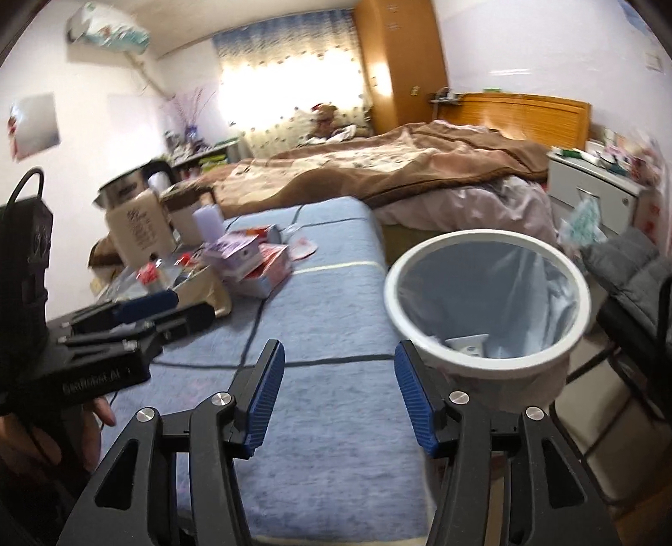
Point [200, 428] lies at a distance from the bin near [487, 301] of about 39.3 cm.
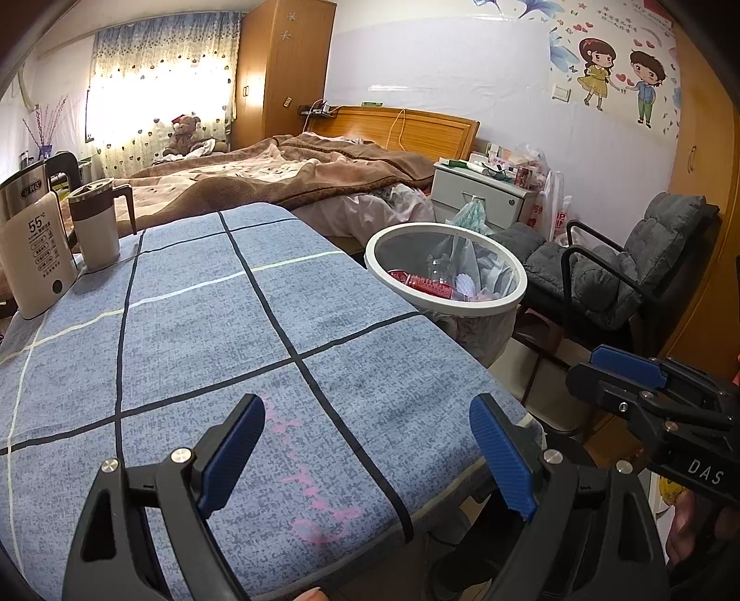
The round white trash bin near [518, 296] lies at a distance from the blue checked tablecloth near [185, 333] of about 38.1 cm.
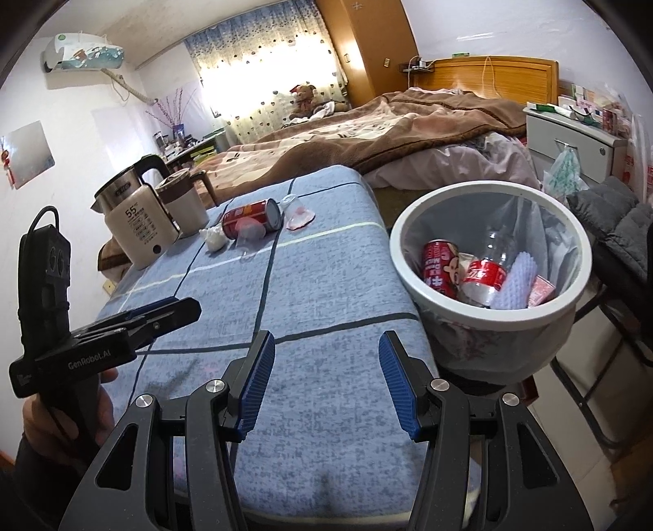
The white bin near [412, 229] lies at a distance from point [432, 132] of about 69.9 cm.
